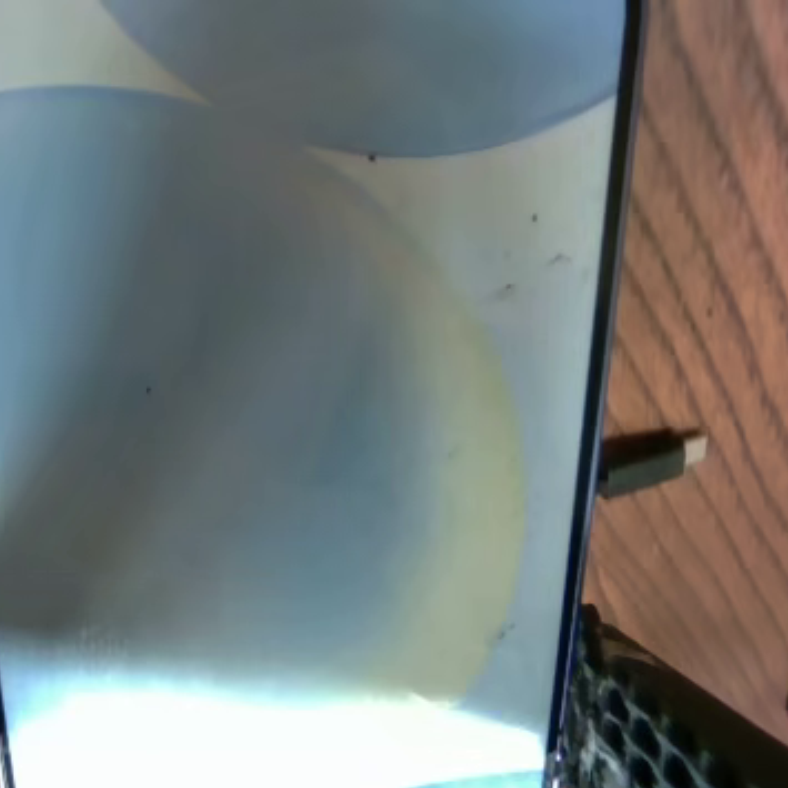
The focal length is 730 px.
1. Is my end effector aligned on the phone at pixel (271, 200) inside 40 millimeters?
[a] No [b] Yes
a
